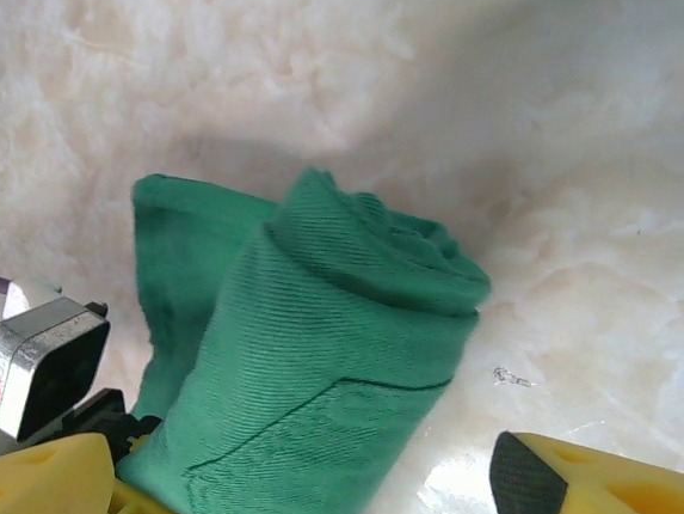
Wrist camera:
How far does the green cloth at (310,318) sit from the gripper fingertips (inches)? About 1.6 inches.
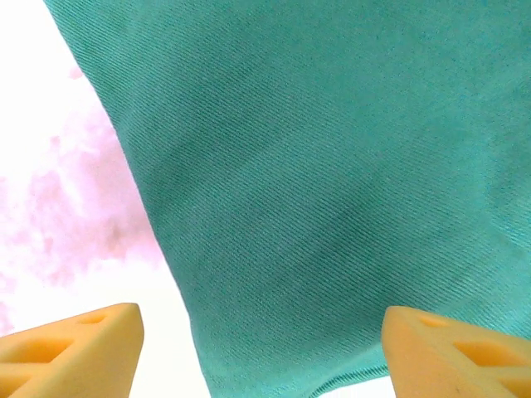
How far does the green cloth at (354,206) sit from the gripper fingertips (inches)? About 2.0 inches.
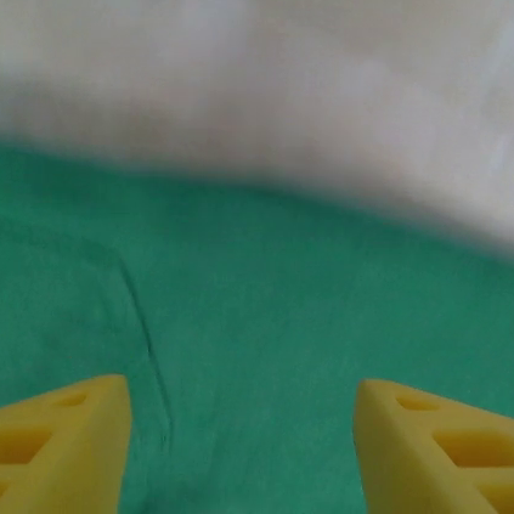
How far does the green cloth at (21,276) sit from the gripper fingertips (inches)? About 3.6 inches.
